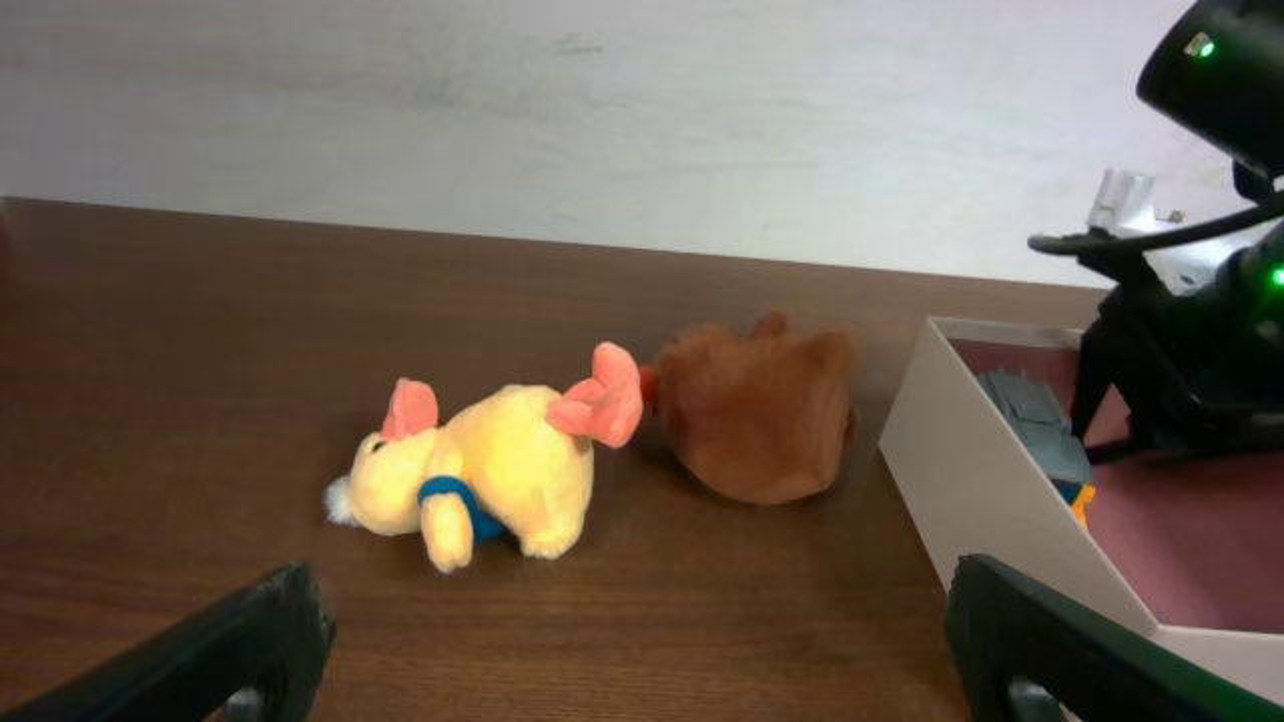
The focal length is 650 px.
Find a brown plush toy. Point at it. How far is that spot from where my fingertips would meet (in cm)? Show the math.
Where the fingertips would meet: pixel (639, 593), depth ≈ 9.5 cm
Brown plush toy: pixel (747, 394), depth ≈ 32.8 cm
Ahead = object depth − fingertip depth = 32.8 − 9.5 = 23.3 cm
Right of the fingertips ≈ 5.2 cm
Down from the fingertips ≈ -1.8 cm
Total distance = √(ahead² + right² + down²) = √(23.3² + 5.2² + (-1.8)²) = 23.9 cm
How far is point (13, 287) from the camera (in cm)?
46.6
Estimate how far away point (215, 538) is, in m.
0.30
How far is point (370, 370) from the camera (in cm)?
42.4
